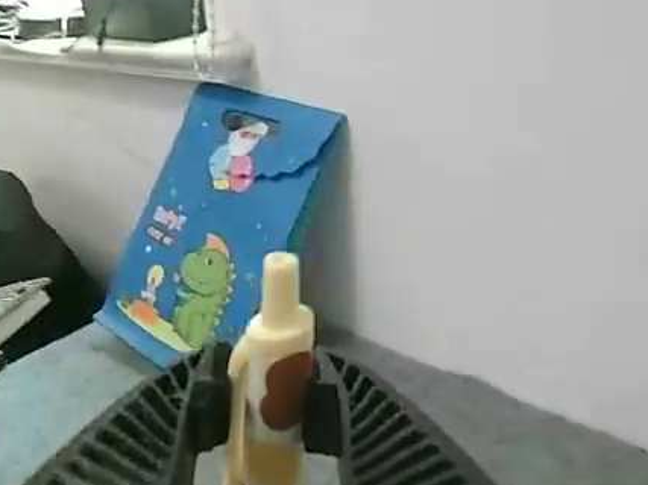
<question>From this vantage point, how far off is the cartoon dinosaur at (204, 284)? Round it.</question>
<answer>0.62 m</answer>
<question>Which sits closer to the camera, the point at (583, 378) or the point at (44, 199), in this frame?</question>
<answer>the point at (583, 378)</answer>
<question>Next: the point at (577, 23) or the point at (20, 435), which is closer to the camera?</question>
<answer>the point at (577, 23)</answer>
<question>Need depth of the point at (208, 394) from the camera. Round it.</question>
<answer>0.11 m</answer>
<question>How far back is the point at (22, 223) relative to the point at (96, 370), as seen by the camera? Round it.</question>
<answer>0.17 m</answer>
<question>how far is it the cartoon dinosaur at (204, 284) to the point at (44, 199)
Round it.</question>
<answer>0.49 m</answer>
